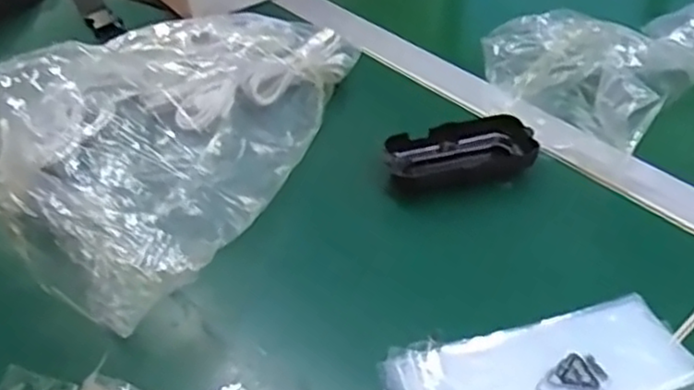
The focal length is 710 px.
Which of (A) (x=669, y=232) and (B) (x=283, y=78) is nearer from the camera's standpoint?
(A) (x=669, y=232)

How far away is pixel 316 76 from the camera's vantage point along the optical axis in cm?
58.9

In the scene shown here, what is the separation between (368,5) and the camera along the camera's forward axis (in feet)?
7.696

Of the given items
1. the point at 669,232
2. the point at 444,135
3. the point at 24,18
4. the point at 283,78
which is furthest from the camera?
the point at 24,18

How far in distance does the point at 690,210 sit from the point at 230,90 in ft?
1.198

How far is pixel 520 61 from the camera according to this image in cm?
60.9

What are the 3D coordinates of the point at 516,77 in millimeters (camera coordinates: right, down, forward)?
(144, -99, 608)

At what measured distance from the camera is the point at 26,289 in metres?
0.506

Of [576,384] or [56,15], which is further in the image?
[56,15]

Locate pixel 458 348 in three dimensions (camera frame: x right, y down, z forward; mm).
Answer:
(67, 92, 425)

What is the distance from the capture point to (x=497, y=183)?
1.746 ft

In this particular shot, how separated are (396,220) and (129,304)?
0.210 metres

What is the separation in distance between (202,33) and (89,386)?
284 millimetres

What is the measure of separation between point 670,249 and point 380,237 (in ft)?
0.680

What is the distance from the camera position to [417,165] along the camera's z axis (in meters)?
0.543

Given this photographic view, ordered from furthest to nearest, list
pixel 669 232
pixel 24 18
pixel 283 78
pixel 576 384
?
pixel 24 18, pixel 283 78, pixel 669 232, pixel 576 384

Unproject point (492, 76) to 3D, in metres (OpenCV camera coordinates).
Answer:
(0.126, -0.103, 0.619)

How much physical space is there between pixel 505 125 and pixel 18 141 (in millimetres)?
356

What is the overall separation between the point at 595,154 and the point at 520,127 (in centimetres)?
5.9

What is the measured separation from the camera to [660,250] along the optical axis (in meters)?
0.502

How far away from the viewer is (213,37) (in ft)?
1.859

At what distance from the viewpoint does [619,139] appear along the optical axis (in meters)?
0.503

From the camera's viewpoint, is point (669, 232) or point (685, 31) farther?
point (685, 31)
